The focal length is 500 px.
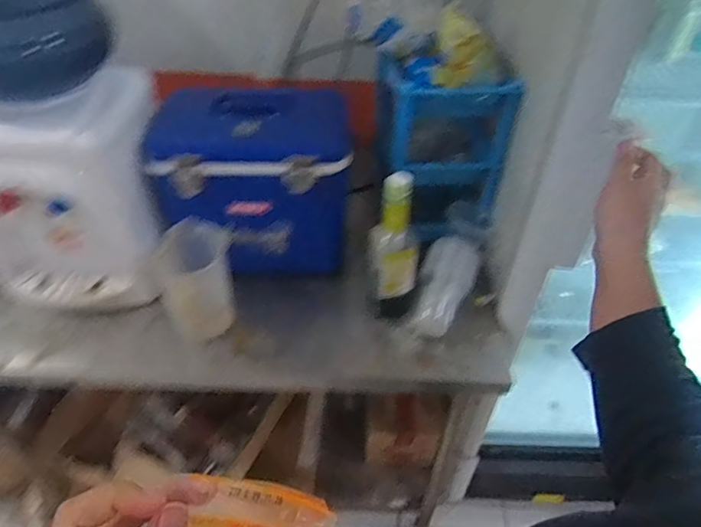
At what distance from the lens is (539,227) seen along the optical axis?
2.888ft

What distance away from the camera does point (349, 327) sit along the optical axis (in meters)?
0.86

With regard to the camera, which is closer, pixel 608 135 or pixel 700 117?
pixel 700 117

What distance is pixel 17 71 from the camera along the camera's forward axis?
682mm

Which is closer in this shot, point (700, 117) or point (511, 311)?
point (700, 117)

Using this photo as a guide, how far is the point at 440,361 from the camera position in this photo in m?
0.82

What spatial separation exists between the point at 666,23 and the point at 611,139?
0.17m

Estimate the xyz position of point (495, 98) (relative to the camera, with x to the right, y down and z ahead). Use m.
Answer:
(0.226, -0.257, 0.784)

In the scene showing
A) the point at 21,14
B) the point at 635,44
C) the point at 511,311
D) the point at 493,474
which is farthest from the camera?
the point at 493,474

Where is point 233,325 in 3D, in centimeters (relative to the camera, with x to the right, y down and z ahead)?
(-19.5, 10.4, 84.0)

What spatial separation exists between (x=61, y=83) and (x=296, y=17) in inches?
23.17

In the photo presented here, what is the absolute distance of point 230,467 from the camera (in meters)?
1.06

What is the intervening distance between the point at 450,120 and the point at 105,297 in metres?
0.67

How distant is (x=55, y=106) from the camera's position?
725 millimetres

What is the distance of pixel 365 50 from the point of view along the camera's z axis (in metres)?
1.13

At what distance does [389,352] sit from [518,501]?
0.85 m

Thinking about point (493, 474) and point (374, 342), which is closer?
point (374, 342)

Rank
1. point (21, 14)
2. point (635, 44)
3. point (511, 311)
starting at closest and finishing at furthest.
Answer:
point (21, 14) → point (635, 44) → point (511, 311)

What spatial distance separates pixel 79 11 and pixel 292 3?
54.2cm

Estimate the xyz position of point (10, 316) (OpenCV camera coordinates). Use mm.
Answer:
(-590, 92, 871)

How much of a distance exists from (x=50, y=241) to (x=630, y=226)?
2.834ft

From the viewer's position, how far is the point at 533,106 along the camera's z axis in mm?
773

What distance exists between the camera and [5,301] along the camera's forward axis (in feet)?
2.92
